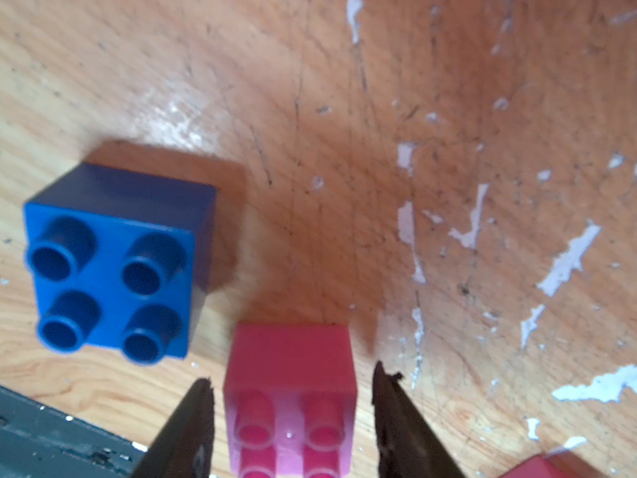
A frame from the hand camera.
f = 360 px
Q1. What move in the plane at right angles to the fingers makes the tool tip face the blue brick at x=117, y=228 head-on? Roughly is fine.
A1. 1in left, 2in up.

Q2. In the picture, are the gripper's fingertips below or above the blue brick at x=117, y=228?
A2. Below.

